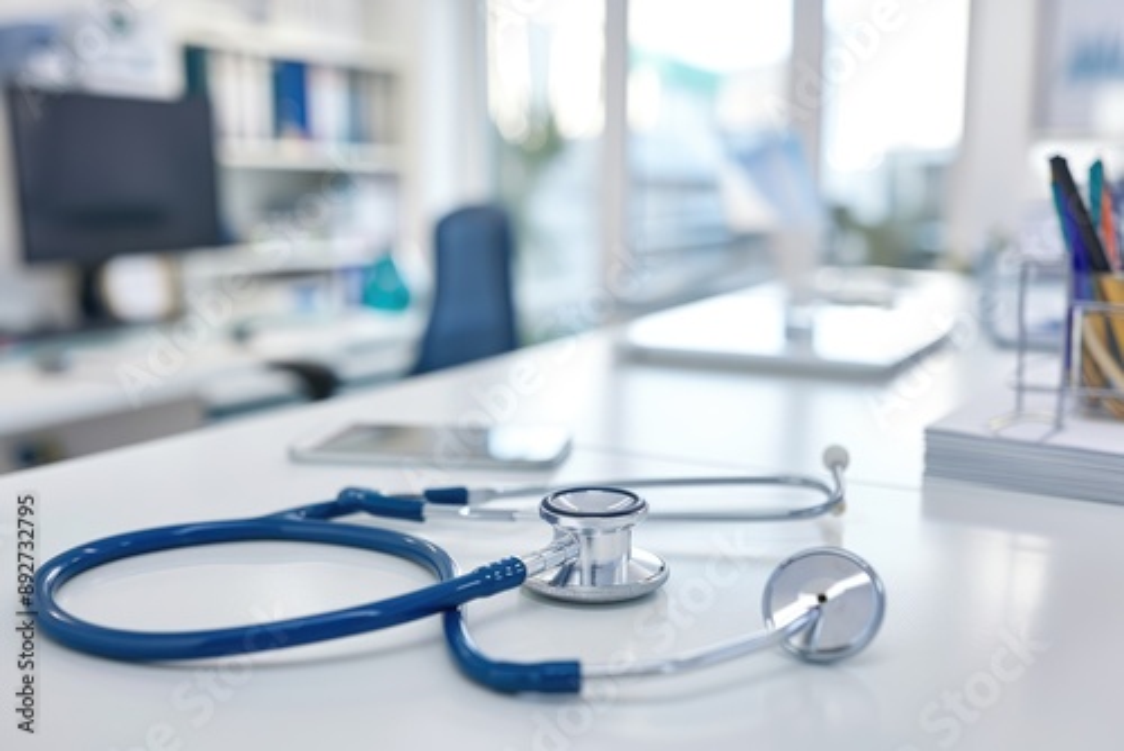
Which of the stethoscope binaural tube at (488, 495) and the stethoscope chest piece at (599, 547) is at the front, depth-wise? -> stethoscope chest piece
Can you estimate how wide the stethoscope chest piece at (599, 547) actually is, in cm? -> 4
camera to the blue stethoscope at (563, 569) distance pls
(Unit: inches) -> 20
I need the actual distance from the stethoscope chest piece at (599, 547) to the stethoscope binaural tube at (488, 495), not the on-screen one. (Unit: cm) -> 9
